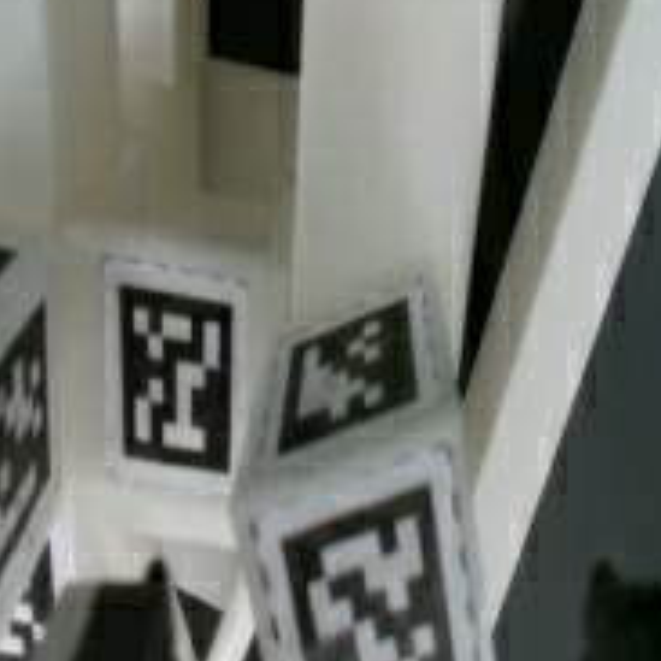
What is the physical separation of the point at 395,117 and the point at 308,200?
0.02m

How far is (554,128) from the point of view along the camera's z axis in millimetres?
183

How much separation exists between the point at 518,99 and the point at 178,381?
13.2 centimetres

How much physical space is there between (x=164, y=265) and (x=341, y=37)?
0.126 feet

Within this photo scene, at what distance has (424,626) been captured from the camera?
3.02 inches

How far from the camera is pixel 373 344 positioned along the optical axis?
0.287ft

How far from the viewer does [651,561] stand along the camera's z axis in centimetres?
22.8

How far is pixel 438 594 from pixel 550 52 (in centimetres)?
14.3

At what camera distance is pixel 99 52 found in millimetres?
111

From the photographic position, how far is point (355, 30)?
0.293 feet

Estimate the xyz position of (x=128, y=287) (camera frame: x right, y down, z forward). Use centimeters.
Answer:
(-3.6, -0.4, 10.2)

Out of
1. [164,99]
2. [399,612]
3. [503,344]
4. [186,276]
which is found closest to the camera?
[399,612]

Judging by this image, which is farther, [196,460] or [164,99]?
[164,99]

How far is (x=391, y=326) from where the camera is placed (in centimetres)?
8.9

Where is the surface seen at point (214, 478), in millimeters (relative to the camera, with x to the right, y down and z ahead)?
(-22, 16, 110)

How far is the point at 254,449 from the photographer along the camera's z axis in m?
0.08

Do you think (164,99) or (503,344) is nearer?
(164,99)

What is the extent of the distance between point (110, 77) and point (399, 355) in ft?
0.23

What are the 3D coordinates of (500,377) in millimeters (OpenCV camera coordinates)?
(56, 9, 188)

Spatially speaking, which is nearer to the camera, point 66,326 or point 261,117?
point 66,326

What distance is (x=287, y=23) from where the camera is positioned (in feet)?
0.61

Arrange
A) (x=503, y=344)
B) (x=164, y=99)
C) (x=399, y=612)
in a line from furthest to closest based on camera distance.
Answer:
(x=503, y=344)
(x=164, y=99)
(x=399, y=612)

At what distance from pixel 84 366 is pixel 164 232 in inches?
0.80
